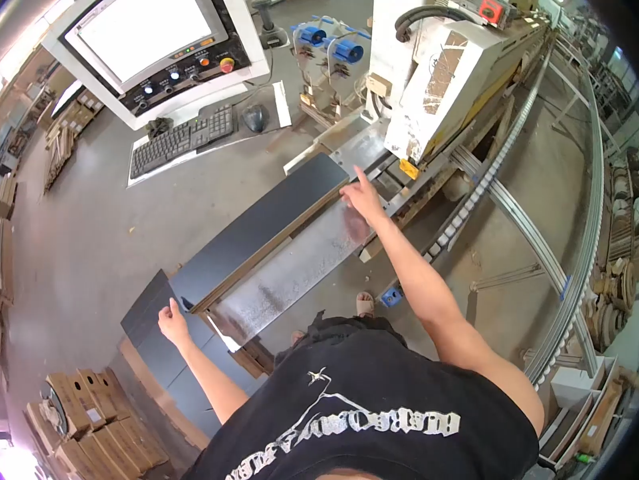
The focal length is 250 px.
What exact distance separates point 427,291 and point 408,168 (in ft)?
1.227

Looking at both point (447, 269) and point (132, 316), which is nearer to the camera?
point (132, 316)

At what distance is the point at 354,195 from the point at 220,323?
1.619ft

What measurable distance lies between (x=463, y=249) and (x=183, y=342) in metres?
1.743

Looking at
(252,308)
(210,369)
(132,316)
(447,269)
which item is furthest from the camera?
(447,269)

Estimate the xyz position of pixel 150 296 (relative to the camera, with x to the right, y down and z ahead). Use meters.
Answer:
(-1.042, 0.348, 1.227)

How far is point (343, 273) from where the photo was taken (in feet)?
5.267

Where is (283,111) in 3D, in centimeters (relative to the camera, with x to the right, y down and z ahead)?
(-10.0, -37.9, 65.1)

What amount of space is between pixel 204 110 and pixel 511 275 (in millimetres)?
1923

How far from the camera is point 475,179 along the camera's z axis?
0.810 metres

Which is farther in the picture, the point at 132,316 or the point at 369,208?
the point at 132,316

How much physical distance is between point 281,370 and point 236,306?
32.1 centimetres

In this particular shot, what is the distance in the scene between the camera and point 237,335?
2.010 ft

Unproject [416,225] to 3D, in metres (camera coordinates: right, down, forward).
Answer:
(0.780, -0.119, 1.853)

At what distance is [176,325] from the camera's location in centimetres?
47.4

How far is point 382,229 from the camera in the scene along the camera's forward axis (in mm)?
504

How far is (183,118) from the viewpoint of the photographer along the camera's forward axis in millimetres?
704

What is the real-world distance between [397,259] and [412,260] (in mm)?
39

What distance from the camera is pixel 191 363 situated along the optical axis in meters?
0.426

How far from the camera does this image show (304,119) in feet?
5.808

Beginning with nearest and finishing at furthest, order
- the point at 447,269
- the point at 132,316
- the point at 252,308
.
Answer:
the point at 252,308
the point at 132,316
the point at 447,269

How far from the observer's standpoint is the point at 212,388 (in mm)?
407
